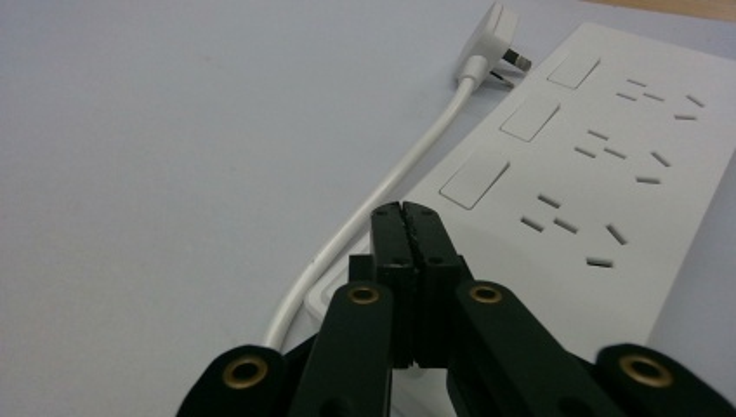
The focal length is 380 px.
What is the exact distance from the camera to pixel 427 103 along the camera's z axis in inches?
8.27

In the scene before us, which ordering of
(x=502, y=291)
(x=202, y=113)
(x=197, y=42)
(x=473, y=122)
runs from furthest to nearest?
(x=197, y=42)
(x=202, y=113)
(x=473, y=122)
(x=502, y=291)

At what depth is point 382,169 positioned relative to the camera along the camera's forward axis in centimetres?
18.2

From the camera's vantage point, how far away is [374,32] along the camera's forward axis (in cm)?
26.1

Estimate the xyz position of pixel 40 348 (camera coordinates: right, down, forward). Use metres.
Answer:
(-0.121, 0.052, 0.139)

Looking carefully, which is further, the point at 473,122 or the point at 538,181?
the point at 473,122

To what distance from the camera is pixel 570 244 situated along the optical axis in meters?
0.122

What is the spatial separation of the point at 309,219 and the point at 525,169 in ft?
0.297

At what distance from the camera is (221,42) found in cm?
26.7

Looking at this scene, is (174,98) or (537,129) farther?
(174,98)

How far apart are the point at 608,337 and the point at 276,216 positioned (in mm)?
129

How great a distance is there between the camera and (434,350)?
0.250 feet

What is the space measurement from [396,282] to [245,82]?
202 mm

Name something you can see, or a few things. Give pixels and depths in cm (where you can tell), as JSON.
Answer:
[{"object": "cable", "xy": [382, 190]}, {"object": "strip", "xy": [606, 164], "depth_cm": 14.2}]

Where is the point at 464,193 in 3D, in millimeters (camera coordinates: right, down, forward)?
(35, -5, 137)

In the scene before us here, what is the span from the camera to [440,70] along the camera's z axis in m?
0.228

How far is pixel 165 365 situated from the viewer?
0.432 feet

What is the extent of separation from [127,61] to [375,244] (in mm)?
269
